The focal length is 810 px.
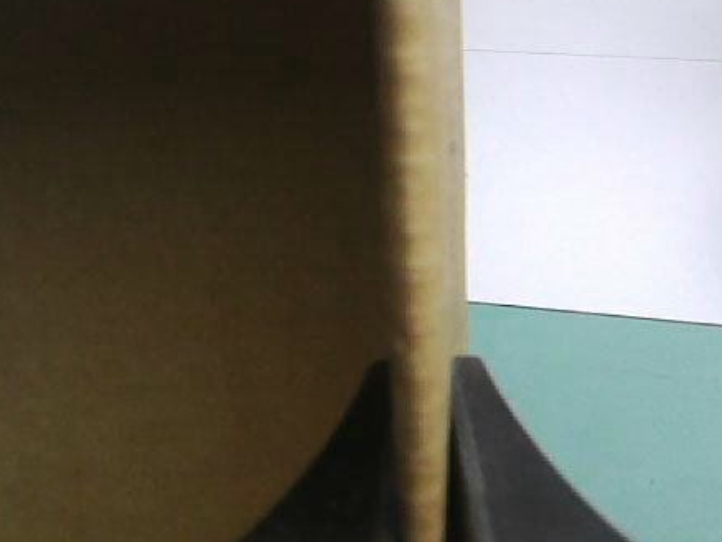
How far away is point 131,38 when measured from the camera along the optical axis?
0.183 metres

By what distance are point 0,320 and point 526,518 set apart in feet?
0.534

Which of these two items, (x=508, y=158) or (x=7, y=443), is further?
(x=508, y=158)

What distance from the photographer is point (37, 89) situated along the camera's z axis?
19.1 cm

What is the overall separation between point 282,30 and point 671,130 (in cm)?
196.0

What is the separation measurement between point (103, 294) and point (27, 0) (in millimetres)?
69

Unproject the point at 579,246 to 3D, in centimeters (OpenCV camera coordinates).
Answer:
(45.5, -5.1, 167.4)

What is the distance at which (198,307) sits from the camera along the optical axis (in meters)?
0.194

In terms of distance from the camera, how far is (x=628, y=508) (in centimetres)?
54.0

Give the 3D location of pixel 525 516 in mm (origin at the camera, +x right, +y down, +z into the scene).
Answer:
(16, 23, 80)

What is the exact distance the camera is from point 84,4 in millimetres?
184

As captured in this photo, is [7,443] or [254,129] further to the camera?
[7,443]

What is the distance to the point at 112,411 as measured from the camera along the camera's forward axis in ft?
0.670

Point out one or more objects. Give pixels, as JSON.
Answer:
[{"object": "sheet", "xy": [424, 175]}]

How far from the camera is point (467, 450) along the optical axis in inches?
3.64

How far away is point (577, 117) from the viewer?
1.986 m

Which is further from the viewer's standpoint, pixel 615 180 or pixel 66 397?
pixel 615 180

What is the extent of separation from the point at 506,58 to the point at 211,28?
2130 mm
